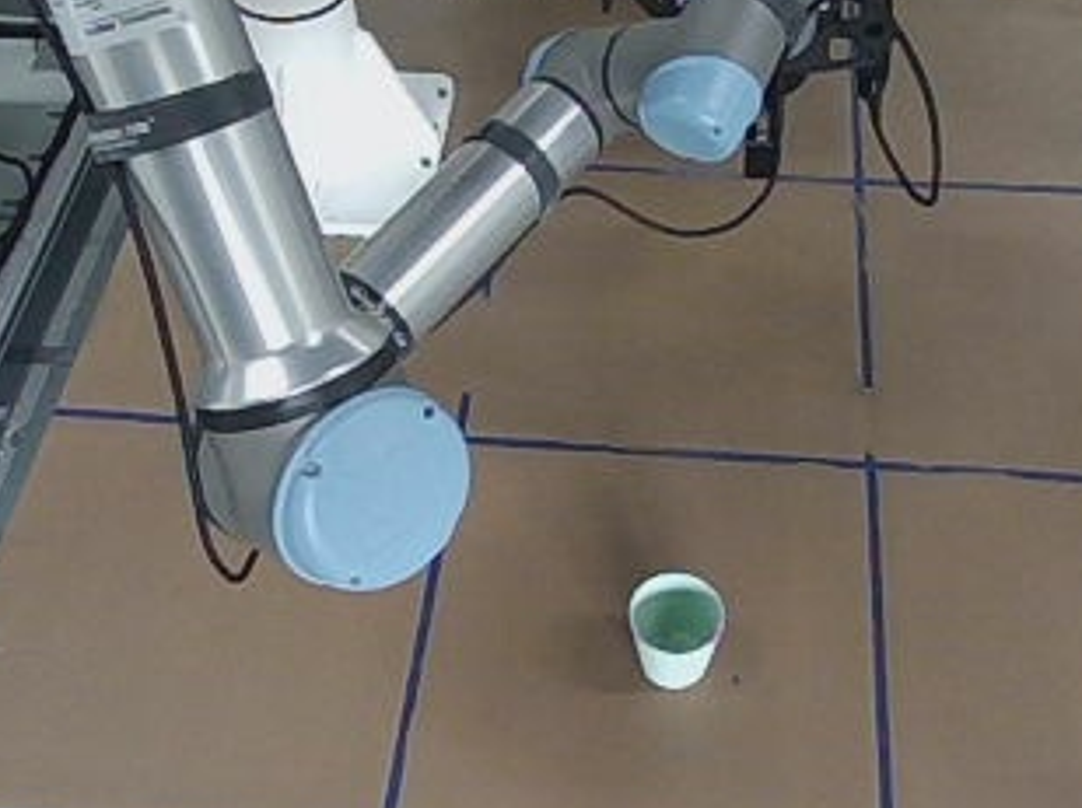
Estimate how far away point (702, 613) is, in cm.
108.4
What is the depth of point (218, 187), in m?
0.649
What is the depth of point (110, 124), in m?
0.638
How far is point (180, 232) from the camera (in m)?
0.659
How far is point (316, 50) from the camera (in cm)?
130.7
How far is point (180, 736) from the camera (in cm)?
107.6
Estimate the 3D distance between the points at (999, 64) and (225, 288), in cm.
120.2
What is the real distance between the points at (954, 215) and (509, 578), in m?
0.669
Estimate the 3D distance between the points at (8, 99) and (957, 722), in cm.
243.6
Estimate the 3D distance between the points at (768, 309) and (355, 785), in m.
0.638
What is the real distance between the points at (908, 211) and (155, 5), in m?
0.985
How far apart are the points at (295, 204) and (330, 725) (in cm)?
54.1
